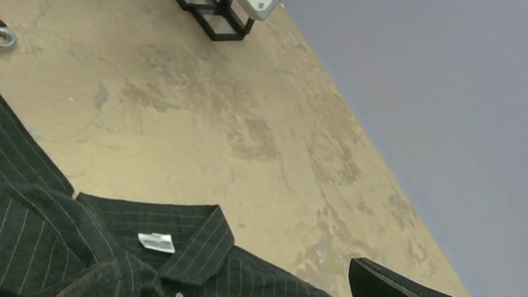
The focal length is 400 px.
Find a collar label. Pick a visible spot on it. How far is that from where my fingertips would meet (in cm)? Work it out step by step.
Where the fingertips would meet: at (234, 265), depth ≈ 14.6 cm
Collar label: at (156, 242), depth ≈ 38.3 cm
Ahead = object depth - fingertip depth = 38.3 - 14.6 = 23.7 cm
Right of the fingertips ≈ -7.8 cm
Down from the fingertips ≈ 3.6 cm
Distance = √(ahead² + right² + down²) = √(23.7² + (-7.8)² + 3.6²) = 25.2 cm
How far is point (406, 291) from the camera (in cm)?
10.0
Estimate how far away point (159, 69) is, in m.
0.534
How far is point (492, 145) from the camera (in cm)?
54.9
